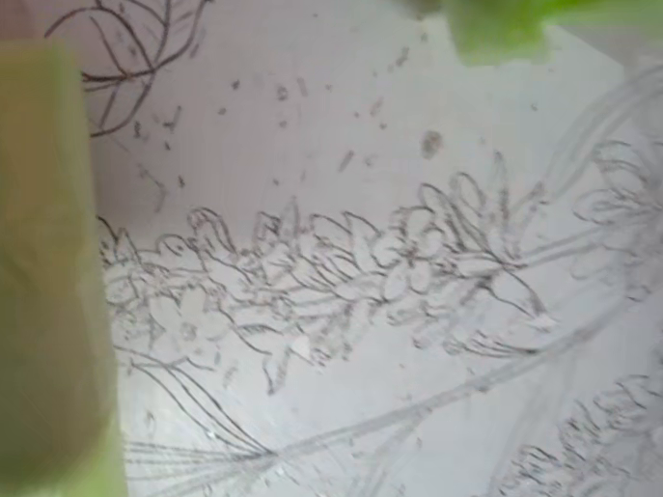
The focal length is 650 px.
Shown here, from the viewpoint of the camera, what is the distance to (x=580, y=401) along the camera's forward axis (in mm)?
224

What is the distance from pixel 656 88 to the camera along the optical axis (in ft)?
0.689

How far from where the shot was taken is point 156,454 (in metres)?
0.160

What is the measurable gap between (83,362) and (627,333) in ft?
0.563

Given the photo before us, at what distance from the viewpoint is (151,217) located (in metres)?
0.146

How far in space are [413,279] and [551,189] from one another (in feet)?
0.146

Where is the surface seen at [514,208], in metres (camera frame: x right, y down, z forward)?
(0.044, -0.010, 0.196)

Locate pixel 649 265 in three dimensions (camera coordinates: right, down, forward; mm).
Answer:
(84, 4, 224)

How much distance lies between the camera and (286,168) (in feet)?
0.525

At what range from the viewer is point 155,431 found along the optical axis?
0.520 feet

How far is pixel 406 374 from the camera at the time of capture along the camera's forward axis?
0.192 meters

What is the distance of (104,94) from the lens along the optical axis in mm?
134

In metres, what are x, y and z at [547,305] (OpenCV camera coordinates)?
(0.055, 0.014, 0.210)

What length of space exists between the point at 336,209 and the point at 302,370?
0.130ft

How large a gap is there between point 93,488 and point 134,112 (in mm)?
74

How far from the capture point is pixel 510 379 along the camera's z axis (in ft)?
0.688

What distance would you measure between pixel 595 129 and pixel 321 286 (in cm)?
8.5

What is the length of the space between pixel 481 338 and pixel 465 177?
0.043 meters
